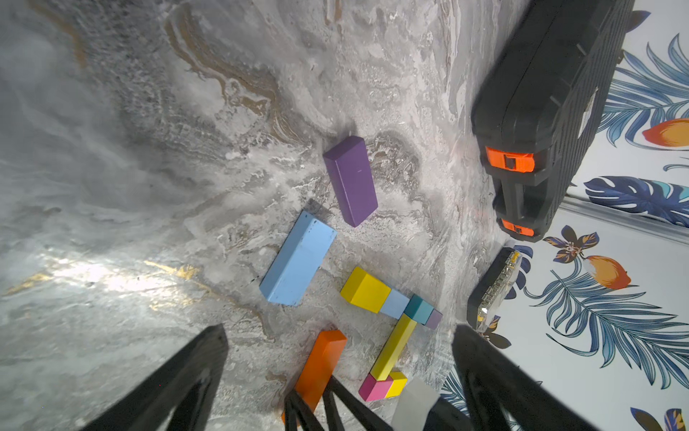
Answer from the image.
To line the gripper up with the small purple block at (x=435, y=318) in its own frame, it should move 0.160 m right and 0.251 m down.
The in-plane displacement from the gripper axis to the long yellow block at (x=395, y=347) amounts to 0.077 m right and 0.223 m down.
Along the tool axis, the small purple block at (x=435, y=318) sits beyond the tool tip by 0.214 m.
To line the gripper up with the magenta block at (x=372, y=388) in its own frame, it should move 0.045 m right and 0.263 m down.
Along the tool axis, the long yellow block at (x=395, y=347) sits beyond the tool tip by 0.148 m.
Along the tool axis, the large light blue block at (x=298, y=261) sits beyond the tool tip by 0.069 m.
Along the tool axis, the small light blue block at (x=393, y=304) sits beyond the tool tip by 0.139 m.
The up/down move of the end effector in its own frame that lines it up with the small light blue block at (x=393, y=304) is 0.136 m down.
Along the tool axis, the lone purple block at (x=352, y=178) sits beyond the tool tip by 0.100 m.
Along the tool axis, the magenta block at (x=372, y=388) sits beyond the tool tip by 0.121 m.
